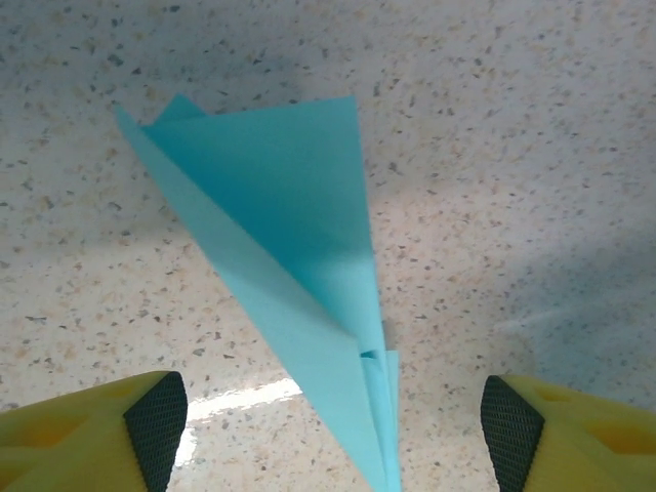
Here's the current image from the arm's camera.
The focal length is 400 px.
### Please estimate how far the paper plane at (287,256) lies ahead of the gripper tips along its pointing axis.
7.5 cm

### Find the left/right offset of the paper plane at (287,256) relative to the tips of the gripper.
Left: 1.9 cm

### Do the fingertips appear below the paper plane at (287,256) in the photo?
Yes

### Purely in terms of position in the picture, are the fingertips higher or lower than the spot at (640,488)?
Higher

